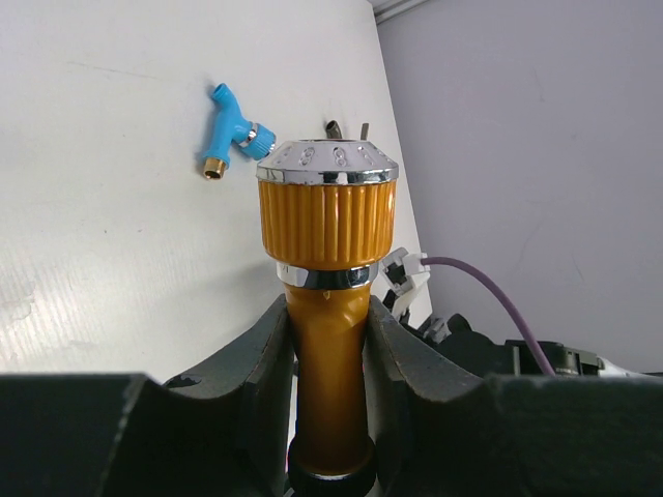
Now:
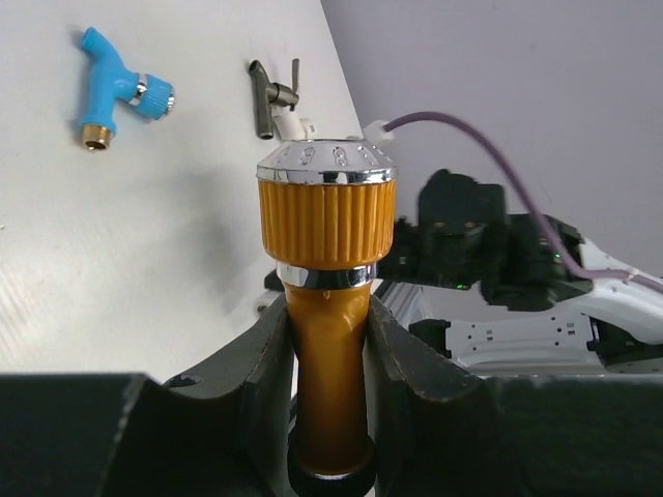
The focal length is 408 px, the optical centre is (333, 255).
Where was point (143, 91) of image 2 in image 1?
[253, 136]
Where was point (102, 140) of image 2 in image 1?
[218, 170]
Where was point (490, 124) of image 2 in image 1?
[531, 200]
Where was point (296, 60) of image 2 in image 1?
[366, 124]
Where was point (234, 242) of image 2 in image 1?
hidden
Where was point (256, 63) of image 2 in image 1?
[333, 123]
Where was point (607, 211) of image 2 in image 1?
[639, 294]
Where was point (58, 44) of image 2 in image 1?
[197, 93]
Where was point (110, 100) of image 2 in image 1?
[228, 141]
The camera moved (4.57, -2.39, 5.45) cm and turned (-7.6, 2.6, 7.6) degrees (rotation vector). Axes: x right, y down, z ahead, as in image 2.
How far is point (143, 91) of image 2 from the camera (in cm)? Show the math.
In image 1: (253, 136)
Lens distortion: small
Without the rotation = (253, 136) rotated by (7.6, -2.6, -7.6) degrees = (210, 87)
Disparity in x = 210 - 143 = 67 px
Pixels from centre = 210 - 333 = -123 px
Depth = (focal length · move right - pixels from centre · move ahead) / disparity = (408 · 4.57 - (-123) · 5.45) / 67 = (1864.56 - (-670.35)) / 67 = 2534.91 / 67 = 37.8 cm
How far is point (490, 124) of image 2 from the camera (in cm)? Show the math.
In image 1: (531, 200)
Lens distortion: small
Without the rotation = (531, 200) rotated by (7.6, -2.6, -7.6) degrees = (502, 120)
Disparity in x = 502 - 490 = 12 px
Pixels from centre = 502 - 333 = 169 px
Depth = (focal length · move right - pixels from centre · move ahead) / disparity = (408 · 4.57 - 169 · 5.45) / 12 = (1864.56 - 921.05) / 12 = 943.51 / 12 = 78.6 cm
